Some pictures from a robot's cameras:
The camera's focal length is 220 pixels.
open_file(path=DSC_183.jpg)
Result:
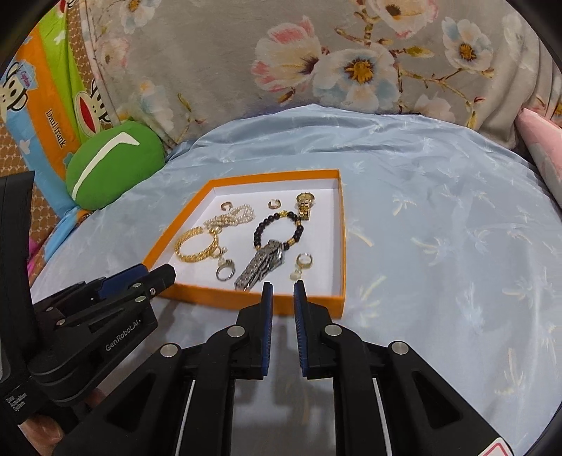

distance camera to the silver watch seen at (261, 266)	204 millimetres.
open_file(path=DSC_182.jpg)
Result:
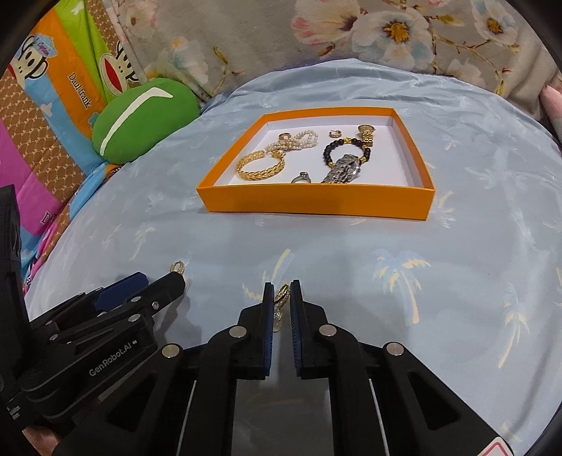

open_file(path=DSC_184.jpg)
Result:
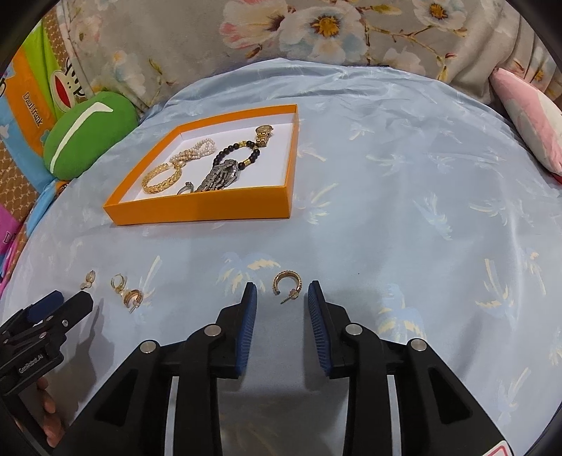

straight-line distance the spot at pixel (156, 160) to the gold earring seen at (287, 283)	271 millimetres.
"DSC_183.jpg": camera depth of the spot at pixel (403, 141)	361 millimetres.
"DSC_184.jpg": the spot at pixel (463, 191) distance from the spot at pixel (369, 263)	150 millimetres.
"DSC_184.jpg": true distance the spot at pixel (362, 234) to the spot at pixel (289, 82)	409 millimetres.
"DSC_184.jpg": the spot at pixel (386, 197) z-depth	169 millimetres.
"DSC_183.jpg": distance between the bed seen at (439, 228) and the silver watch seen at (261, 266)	204 millimetres.
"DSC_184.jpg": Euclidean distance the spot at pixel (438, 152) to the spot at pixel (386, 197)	142 millimetres.
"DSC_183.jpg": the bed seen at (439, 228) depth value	204 millimetres.
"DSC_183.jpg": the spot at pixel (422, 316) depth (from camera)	141 millimetres.
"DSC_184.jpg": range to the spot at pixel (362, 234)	149 millimetres.
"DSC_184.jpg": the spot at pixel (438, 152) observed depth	213 millimetres.
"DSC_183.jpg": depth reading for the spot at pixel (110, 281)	134 millimetres.
